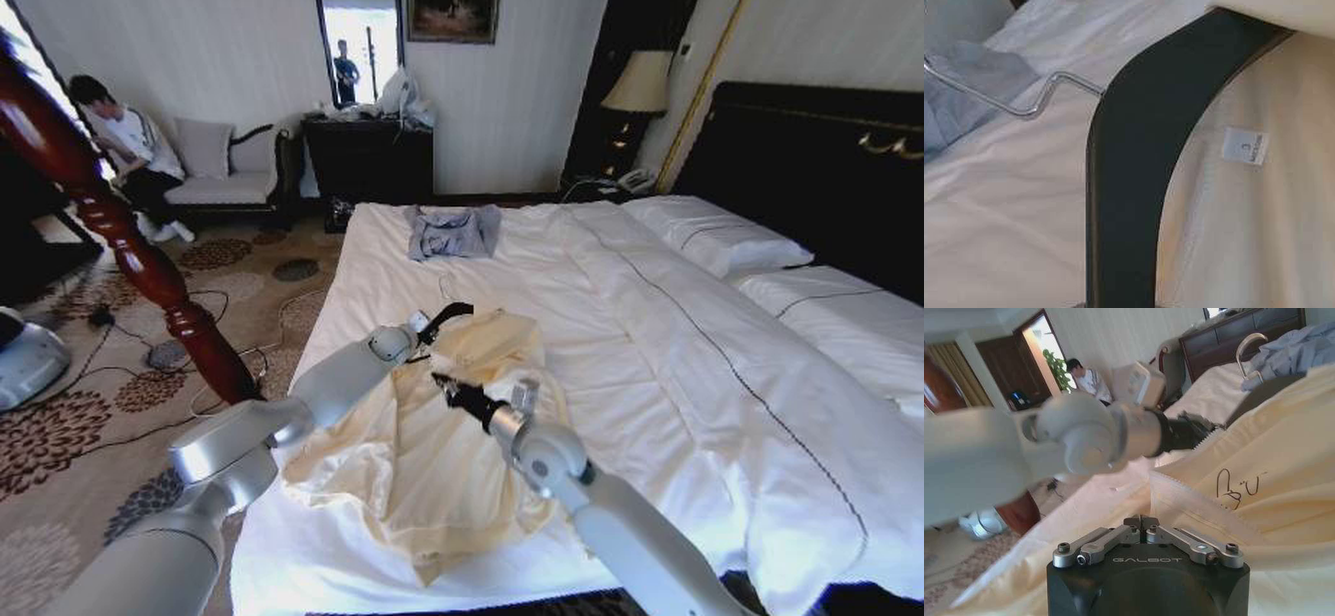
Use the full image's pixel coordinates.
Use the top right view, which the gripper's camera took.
| camera depth of the point at (x=1139, y=237) | 7.8 inches |
| the point at (x=1177, y=5) camera range | 28.4 inches |
| the point at (x=1278, y=280) camera range | 9.1 inches |
